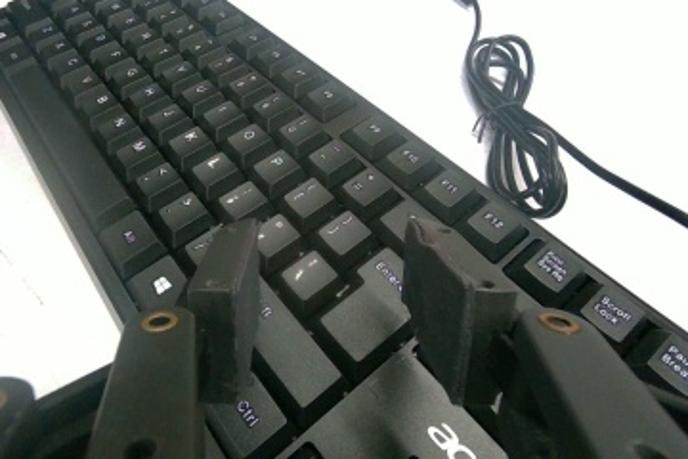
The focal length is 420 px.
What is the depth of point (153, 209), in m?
0.15
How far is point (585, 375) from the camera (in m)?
0.06
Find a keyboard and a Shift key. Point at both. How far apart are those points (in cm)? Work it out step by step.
Keyboard: pixel (193, 131), depth ≈ 16.9 cm
Shift key: pixel (301, 375), depth ≈ 11.4 cm
Gap across the image ≈ 9.1 cm
Depth gap = 16.9 - 11.4 = 5.5 cm
Total distance = √(gap across the image² + depth gap²) = √(9.1² + 5.5²) = 10.6 cm
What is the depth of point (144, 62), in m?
0.20
